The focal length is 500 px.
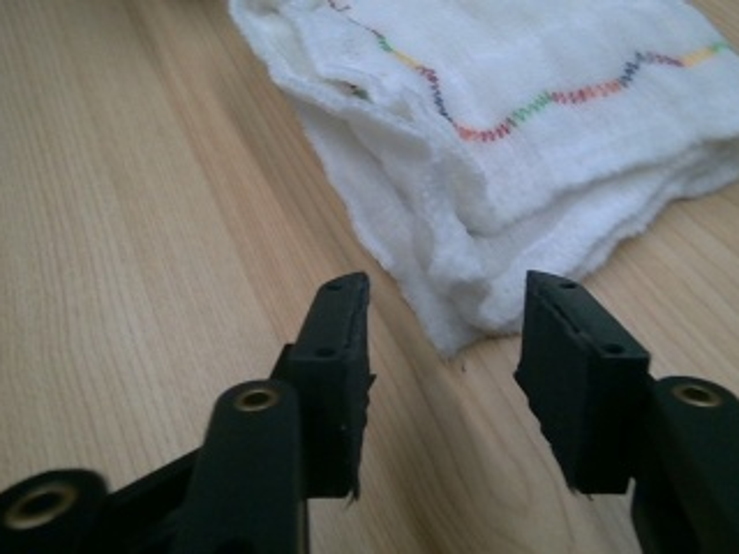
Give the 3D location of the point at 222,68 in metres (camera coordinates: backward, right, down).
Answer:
(-0.193, -0.055, -0.079)

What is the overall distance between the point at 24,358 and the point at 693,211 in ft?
0.66

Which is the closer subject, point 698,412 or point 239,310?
point 698,412

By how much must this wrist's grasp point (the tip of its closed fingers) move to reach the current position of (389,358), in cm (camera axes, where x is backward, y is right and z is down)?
(-2.3, -1.2, 1.5)

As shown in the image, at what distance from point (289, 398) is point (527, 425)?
78 millimetres

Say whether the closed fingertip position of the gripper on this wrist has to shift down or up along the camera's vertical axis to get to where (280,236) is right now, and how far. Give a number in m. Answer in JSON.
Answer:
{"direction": "up", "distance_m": 0.019}

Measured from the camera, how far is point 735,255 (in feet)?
0.47

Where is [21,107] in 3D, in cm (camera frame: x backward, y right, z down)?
(-18.7, -12.3, -6.0)

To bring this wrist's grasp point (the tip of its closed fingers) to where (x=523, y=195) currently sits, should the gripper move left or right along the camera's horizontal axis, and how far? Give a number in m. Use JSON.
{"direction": "right", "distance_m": 0.026}

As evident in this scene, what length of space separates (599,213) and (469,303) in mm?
48

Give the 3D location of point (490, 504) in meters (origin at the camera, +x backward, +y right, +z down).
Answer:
(-0.116, 0.029, 0.053)

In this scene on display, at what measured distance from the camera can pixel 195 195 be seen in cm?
16.4

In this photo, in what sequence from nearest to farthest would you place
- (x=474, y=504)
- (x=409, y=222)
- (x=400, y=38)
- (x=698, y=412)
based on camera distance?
(x=698, y=412)
(x=474, y=504)
(x=409, y=222)
(x=400, y=38)

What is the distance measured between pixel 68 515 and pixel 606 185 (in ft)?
0.46

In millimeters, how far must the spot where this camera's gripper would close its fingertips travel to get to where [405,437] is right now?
37

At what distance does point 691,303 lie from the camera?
13.7 cm

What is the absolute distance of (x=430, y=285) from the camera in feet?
0.42

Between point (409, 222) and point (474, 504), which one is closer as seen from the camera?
point (474, 504)

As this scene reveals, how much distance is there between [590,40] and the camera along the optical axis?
0.486ft

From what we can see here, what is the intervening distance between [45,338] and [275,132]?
93mm

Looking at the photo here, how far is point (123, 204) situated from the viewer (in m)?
0.16

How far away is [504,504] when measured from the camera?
116mm

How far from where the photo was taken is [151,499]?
0.06 meters

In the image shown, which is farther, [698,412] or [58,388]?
[58,388]

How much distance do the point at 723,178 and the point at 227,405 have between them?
16.7cm

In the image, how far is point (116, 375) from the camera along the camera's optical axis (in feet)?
0.45

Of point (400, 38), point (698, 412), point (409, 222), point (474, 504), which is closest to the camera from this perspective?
point (698, 412)
